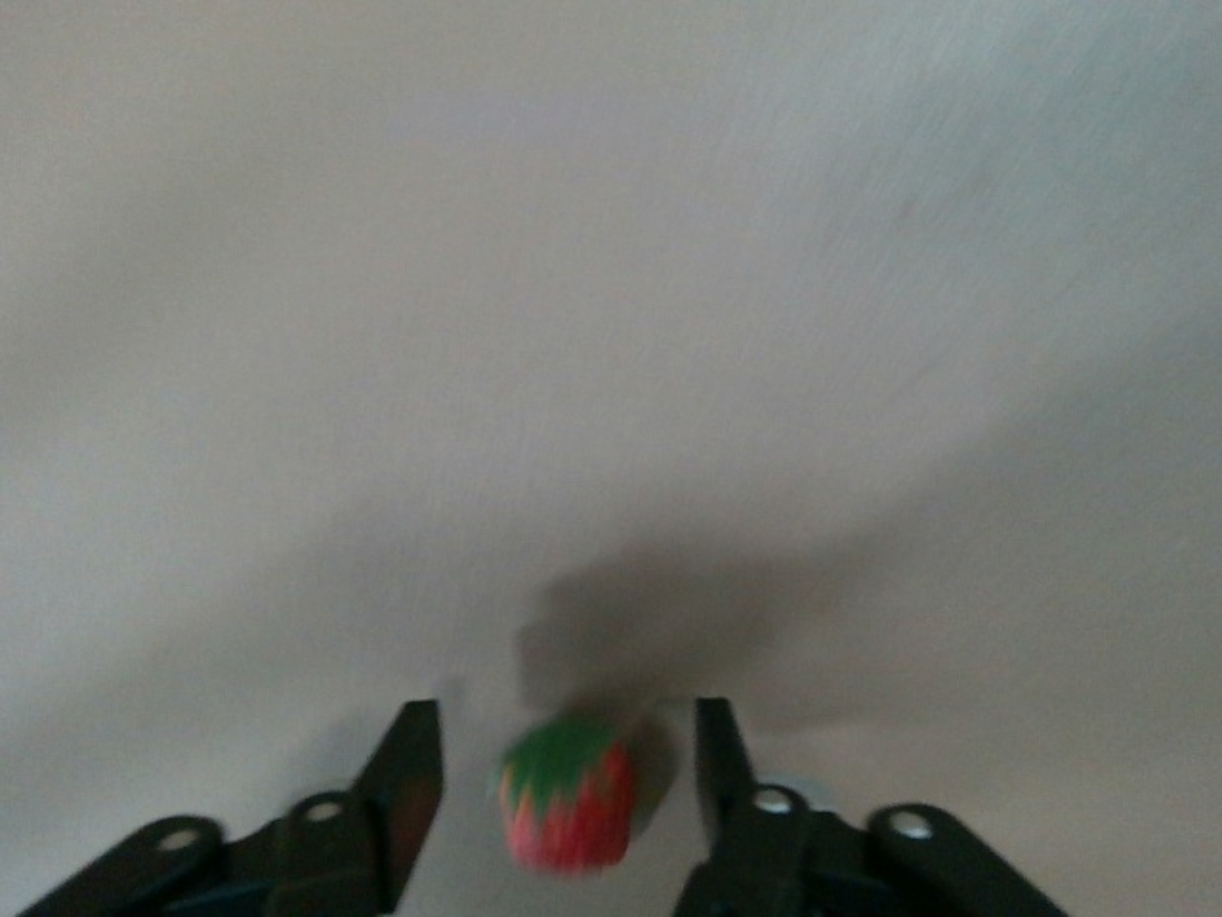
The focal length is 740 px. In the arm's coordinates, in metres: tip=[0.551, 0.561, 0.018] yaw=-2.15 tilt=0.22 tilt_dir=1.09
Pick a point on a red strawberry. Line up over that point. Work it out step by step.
Red strawberry: at (566, 774)
Going straight down, the gripper lands at: (567, 730)
Error right in the image ≈ 0.003 m
Error up in the image ≈ -0.003 m
Image right, in the arm's axes = (cos(yaw), sin(yaw)) = (cos(-2.15), sin(-2.15)) = (-0.547, -0.837)
Image up, in the arm's axes = (-sin(yaw), cos(yaw)) = (0.837, -0.547)
Move = error right × image right + error up × image up = 0.003 × (-0.547, -0.837) + (-0.003) × (0.837, -0.547) = (-0.004, -0.001) m
Goal = tip + move = (0.551, 0.561) + (-0.004, -0.001) = (0.547, 0.560) m
Distance to move = √((-0.004)² + (-0.001)²) = 0.004 m
Lined up before the move (within 0.02 m)? 0.004 < 0.02, so yes
